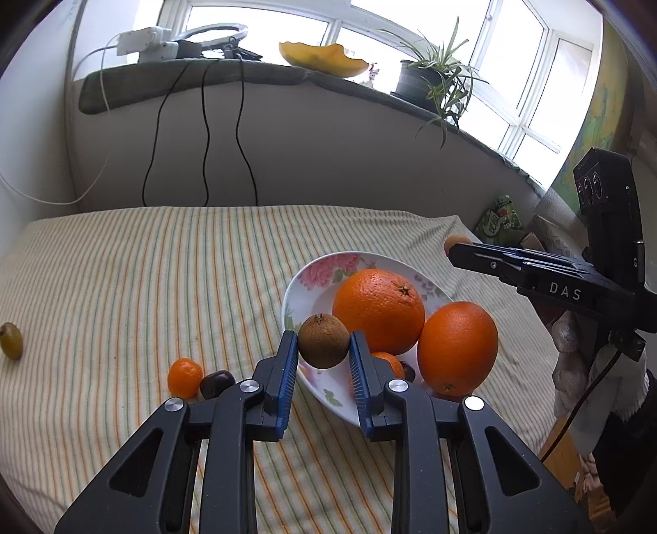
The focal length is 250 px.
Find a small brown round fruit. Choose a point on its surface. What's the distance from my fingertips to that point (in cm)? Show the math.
Where the fingertips would meet: pixel (323, 339), depth ≈ 13.1 cm
Small brown round fruit: pixel (323, 341), depth ≈ 11.0 cm
Ahead = object depth - fingertip depth = 11.0 - 13.1 = -2.1 cm
Right of the fingertips ≈ 0.0 cm
Down from the fingertips ≈ -0.4 cm
Straight-line distance = √(ahead² + right² + down²) = √((-2.1)² + 0.0² + (-0.4)²) = 2.1 cm
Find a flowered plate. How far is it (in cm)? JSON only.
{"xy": [304, 288], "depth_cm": 21.0}
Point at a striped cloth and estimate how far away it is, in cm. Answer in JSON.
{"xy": [164, 267], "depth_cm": 21.3}
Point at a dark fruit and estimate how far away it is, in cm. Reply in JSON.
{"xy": [217, 383], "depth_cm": 13.9}
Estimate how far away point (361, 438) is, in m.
0.152
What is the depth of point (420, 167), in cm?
55.8
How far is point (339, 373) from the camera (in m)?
0.177
